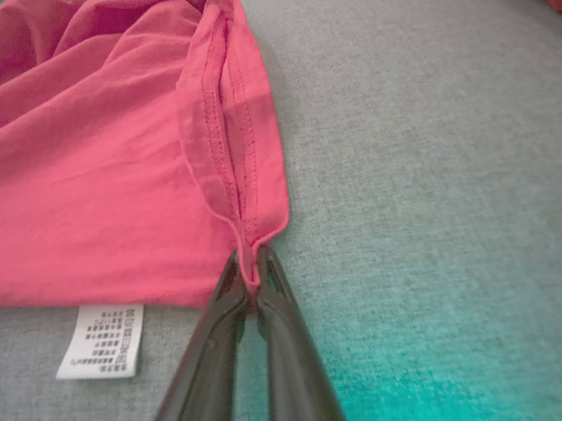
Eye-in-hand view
**The spot at <101, 356> vs the spot at <10, 223>, which is nearer the lens? Tell me briefly.**
The spot at <101, 356> is closer to the camera.

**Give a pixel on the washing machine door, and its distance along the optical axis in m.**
I can't find the washing machine door in this picture.

**So how far away from us is the spot at <516, 236> in this picture? Tell me briefly.**
Approximately 0.095 metres.

**Find a white care label and give the pixel.**
<99, 338>

